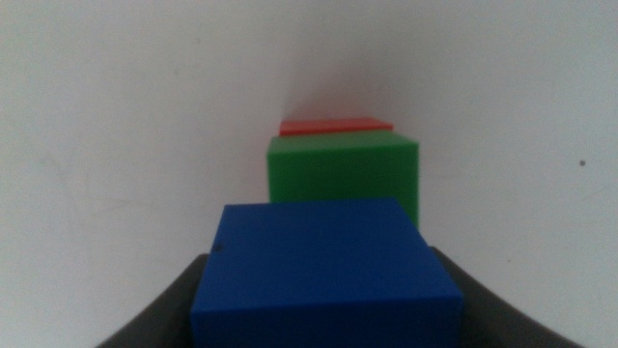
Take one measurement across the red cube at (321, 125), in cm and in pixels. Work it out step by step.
Actual size ≈ 6.0 cm
Endpoints: (279, 128), (389, 122)
Size in the image = √((389 − 279)² + (128 − 122)²) = 110 px
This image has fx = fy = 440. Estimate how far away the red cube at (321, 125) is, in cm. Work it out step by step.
Depth = focal length × actual size ÷ size in the image = 440 × 6.0 ÷ 110 = 24.0 cm
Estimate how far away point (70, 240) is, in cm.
23.2
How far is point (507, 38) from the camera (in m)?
0.238
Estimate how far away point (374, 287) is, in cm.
10.1
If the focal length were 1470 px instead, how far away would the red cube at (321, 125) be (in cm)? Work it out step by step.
Depth = focal length × actual size ÷ size in the image = 1470 × 6.0 ÷ 110 = 80.2 cm
